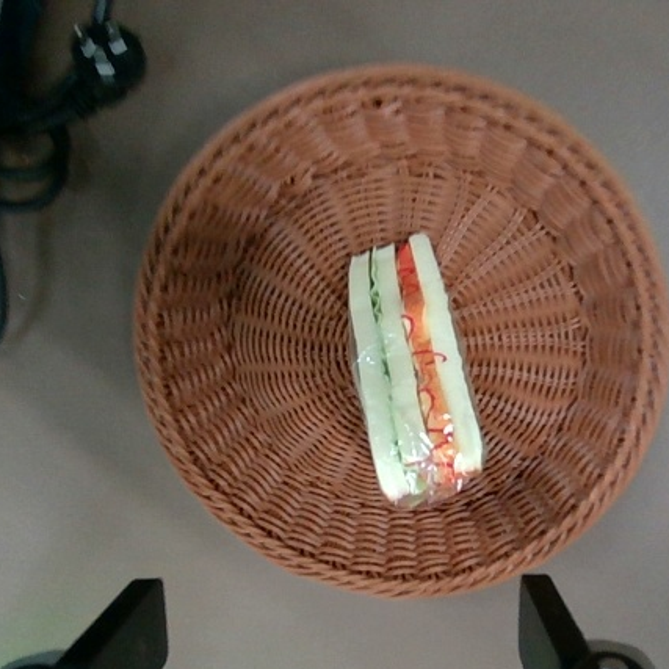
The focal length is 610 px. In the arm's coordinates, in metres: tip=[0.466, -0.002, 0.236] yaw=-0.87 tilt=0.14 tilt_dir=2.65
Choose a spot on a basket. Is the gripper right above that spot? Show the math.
Basket: at (227, 237)
Going straight down, the gripper lands at: (421, 452)
Offset right in the image ≈ -0.123 m
Offset up in the image ≈ 0.095 m
Image right, in the arm's axes = (cos(yaw), sin(yaw)) = (cos(-0.87), sin(-0.87)) = (0.645, -0.764)
Image up, in the arm's axes = (-sin(yaw), cos(yaw)) = (0.764, 0.645)
Move = offset right · image right + offset up · image up = -0.123 · (0.645, -0.764) + 0.095 · (0.764, 0.645) = (-0.007, 0.155) m
Target = tip + move = (0.466, -0.002) + (-0.007, 0.155) = (0.459, 0.153) m
Length of the move = √((-0.007)² + 0.155²) = 0.155 m
Lined up (within 0.02 m)? 0.155 ≥ 0.02, so no
